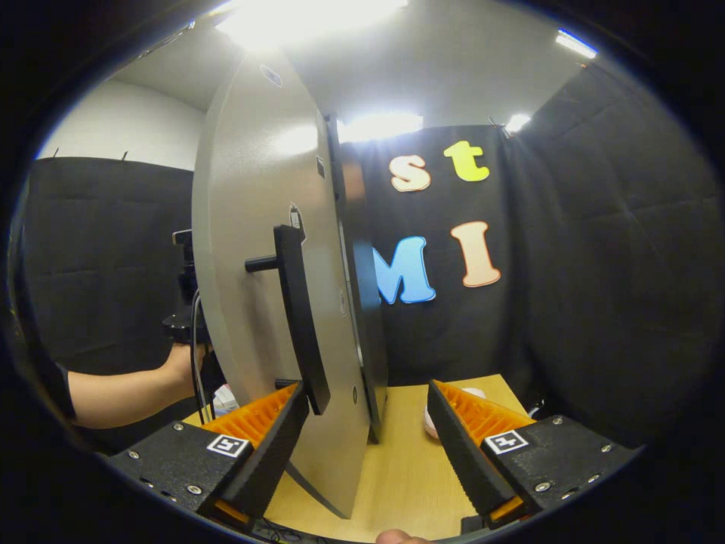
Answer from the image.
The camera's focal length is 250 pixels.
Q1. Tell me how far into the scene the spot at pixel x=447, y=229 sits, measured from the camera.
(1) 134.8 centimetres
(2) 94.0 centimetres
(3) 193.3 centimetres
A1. 2

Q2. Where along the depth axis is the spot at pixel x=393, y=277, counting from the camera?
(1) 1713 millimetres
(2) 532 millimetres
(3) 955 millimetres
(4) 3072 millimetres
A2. 3

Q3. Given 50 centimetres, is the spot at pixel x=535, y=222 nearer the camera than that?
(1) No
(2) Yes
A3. 1

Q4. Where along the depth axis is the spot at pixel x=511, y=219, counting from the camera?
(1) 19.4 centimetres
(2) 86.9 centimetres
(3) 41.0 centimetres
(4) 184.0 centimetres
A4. 2

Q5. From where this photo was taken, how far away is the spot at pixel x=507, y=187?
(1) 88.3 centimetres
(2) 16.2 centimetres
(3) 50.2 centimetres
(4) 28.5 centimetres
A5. 1

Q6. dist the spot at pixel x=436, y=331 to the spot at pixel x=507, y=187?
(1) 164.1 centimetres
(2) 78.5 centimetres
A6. 2

